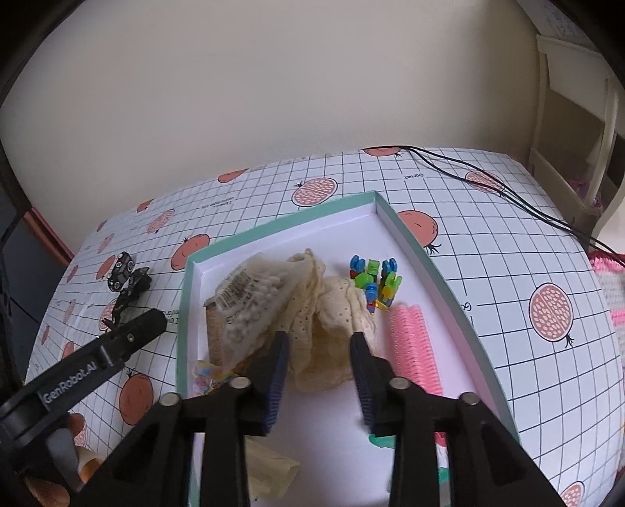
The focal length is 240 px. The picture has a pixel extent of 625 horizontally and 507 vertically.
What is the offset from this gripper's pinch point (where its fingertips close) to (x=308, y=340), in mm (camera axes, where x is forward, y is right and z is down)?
(24, -7, 6)

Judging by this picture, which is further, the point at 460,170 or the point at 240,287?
the point at 460,170

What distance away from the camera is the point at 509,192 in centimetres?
24.7

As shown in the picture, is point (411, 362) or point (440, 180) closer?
point (411, 362)

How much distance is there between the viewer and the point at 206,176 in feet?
1.516

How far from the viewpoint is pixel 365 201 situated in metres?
0.254

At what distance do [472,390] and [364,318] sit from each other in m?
0.104

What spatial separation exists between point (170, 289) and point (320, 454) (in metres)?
0.263

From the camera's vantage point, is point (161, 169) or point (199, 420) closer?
point (199, 420)

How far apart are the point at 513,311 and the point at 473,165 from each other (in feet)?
0.776

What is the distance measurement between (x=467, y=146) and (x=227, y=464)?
0.539 metres

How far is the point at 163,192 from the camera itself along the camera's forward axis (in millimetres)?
498

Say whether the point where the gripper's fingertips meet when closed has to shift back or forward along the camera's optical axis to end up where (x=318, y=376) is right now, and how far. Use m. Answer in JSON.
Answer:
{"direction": "forward", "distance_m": 0.025}

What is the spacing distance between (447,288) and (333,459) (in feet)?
0.492

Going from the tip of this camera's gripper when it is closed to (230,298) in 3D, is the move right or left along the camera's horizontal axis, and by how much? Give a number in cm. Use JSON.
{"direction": "left", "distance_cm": 6.8}

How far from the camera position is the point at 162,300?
0.869 ft

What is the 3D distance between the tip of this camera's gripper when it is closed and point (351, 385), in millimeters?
61

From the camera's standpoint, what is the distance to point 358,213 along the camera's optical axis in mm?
263

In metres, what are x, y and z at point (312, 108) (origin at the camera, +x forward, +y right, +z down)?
(0.354, -0.008, -0.298)

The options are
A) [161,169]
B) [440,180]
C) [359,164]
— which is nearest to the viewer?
[440,180]

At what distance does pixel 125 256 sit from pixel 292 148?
1.199 feet

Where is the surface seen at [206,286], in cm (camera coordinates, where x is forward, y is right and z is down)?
(25.5, -12.7, 1.3)

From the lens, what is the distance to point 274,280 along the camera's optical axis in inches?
6.13

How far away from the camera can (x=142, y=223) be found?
432mm

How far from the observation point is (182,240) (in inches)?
13.17

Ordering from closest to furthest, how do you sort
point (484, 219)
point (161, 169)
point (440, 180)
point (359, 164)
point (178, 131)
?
point (484, 219) < point (440, 180) < point (359, 164) < point (178, 131) < point (161, 169)

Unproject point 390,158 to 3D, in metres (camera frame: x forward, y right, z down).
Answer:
(0.344, 0.119, -0.190)
